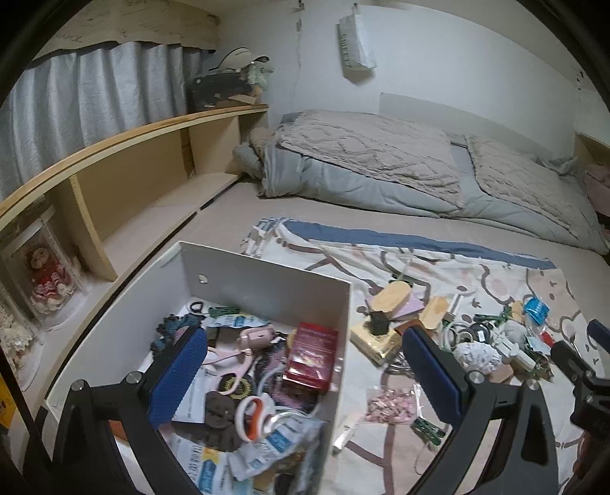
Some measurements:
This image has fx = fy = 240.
Measured from the camera, the spot at pixel (144, 256) is 46.8 centimeters away.
The depth of the open white rectangular box at (267, 274) is 31.3 centimeters.
Of the spot at pixel (287, 461) and the dark red cardboard packet at (313, 356), the camera is closer to the spot at pixel (287, 461).
The offset in depth of the spot at pixel (143, 209) relative to the spot at pixel (391, 273) is 21.6 centimeters.
Depth comparison of the spot at pixel (444, 152) and the spot at pixel (335, 243): the farther is the spot at pixel (444, 152).
The z-distance from the camera to the spot at pixel (171, 359) is 7.6 centimeters.
